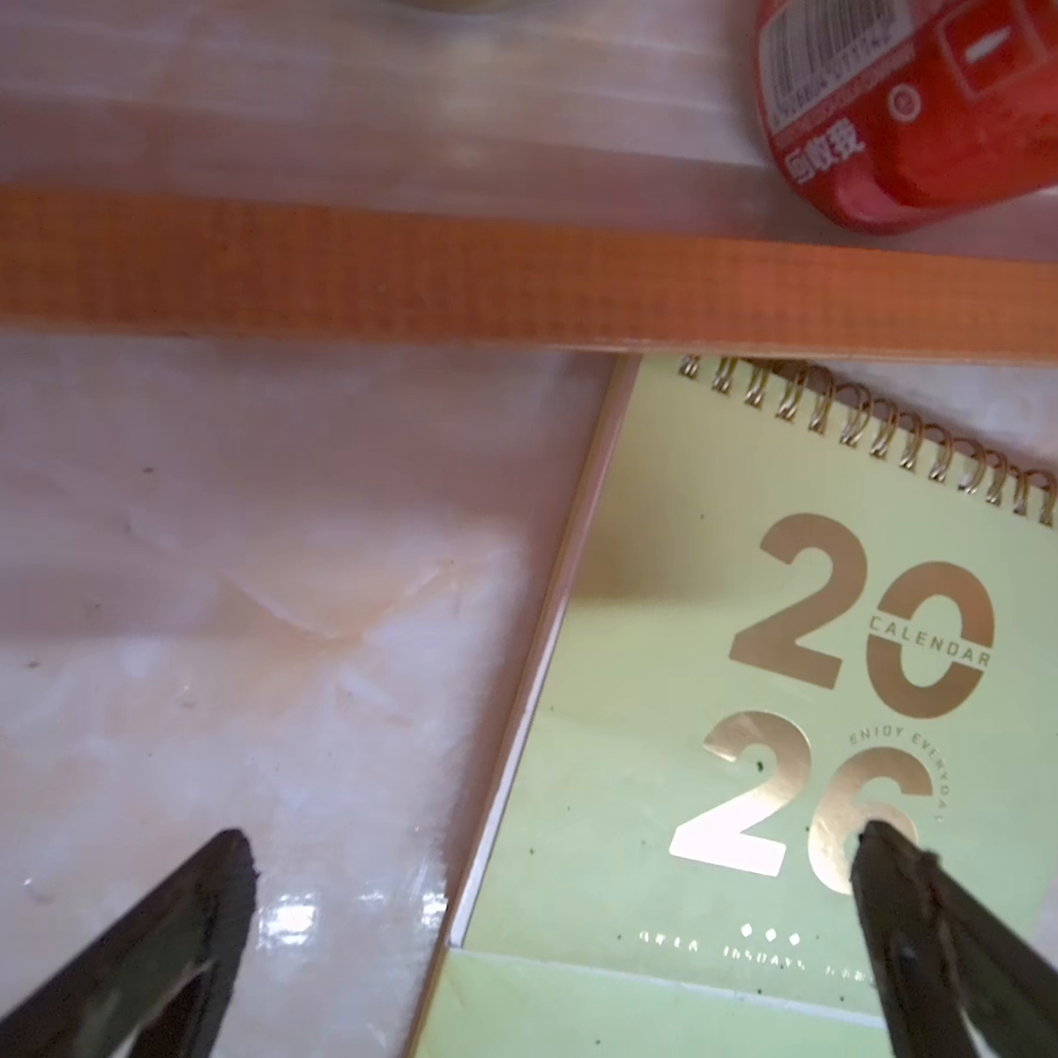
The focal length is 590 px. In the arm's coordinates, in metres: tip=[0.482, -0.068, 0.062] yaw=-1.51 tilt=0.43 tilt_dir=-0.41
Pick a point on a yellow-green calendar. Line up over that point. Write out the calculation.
Yellow-green calendar: at (840, 611)
Spot straight below the gripper: (514, 753)
Gap right in the picture ≈ 0.081 m
Gap up in the picture ≈ 0.024 m
Picture right, in the arm's axes = (cos(yaw), sin(yaw)) = (cos(-1.51), sin(-1.51)) = (0.061, -0.998)
Picture up, in the arm's axes = (-sin(yaw), cos(yaw)) = (0.998, 0.061)
Move = gap right · picture right + gap up · picture up = 0.081 · (0.061, -0.998) + 0.024 · (0.998, 0.061) = (0.029, -0.079) m
New position = tip + move = (0.482, -0.068) + (0.029, -0.079) = (0.511, -0.147) m
Distance to move = √(0.029² + (-0.079)²) = 0.084 m
Lined up before the move (within 0.02 m)? 0.084 ≥ 0.02, so no
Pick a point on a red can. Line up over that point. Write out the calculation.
Red can: at (935, 108)
Spot straight below the gripper: (514, 753)
Gap right in the picture ≈ 0.061 m
Gap up in the picture ≈ 0.110 m
Picture right, in the arm's axes = (cos(yaw), sin(yaw)) = (cos(-1.51), sin(-1.51)) = (0.061, -0.998)
Picture up, in the arm's axes = (-sin(yaw), cos(yaw)) = (0.998, 0.061)
Move = gap right · picture right + gap up · picture up = 0.061 · (0.061, -0.998) + 0.110 · (0.998, 0.061) = (0.114, -0.054) m
New position = tip + move = (0.482, -0.068) + (0.114, -0.054) = (0.596, -0.122) m
Distance to move = √(0.114² + (-0.054)²) = 0.126 m
Lined up before the move (within 0.02 m)? 0.126 ≥ 0.02, so no
